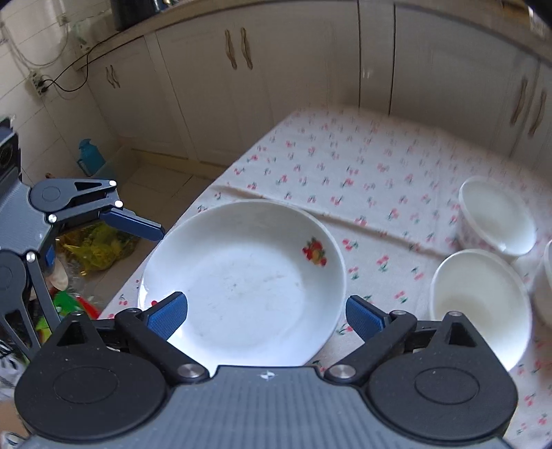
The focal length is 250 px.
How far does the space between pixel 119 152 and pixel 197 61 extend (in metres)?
0.907

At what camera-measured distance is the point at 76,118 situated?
1.147 metres

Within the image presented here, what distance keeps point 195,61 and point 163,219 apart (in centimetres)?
72.5

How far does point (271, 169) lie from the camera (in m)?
0.363

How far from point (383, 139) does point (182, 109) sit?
2.977ft

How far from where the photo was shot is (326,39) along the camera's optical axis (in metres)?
0.505

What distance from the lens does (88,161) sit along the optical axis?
47.22 inches

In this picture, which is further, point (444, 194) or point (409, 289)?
point (444, 194)

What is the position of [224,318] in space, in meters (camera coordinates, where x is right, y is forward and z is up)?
(-0.039, 0.218, -0.072)

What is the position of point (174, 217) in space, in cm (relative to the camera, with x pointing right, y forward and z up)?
(-44.2, 116.0, 9.4)

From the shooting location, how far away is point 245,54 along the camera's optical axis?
64.8 centimetres

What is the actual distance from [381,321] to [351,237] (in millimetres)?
181

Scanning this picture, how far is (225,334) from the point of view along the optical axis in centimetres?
20.8

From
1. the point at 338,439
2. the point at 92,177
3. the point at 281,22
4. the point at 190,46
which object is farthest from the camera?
the point at 92,177

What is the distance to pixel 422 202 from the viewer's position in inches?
11.15

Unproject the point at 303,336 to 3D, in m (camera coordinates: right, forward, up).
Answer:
(0.028, 0.191, -0.078)

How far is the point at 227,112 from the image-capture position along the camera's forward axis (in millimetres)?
877

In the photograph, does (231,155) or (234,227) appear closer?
(234,227)

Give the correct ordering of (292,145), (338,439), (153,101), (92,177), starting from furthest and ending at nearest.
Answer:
(92,177)
(153,101)
(292,145)
(338,439)

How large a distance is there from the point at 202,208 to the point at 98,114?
158.3cm

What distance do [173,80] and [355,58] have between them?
2.379 feet

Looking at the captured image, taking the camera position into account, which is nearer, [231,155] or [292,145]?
[292,145]

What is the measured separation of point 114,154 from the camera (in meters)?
1.317
